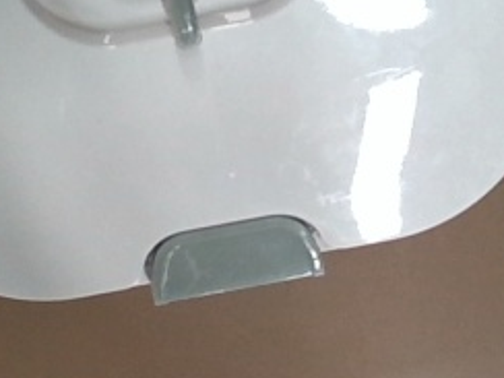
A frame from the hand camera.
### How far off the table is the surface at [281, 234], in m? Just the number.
0.155

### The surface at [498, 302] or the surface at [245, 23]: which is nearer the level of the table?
surface at [498, 302]

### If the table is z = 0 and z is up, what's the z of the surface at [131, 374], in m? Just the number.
0.000

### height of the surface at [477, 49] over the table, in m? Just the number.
0.153

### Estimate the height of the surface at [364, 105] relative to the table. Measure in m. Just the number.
0.152

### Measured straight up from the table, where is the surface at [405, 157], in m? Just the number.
0.152

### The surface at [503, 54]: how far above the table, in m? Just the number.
0.152

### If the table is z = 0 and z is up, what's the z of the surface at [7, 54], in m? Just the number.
0.155

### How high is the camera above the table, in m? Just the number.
0.376

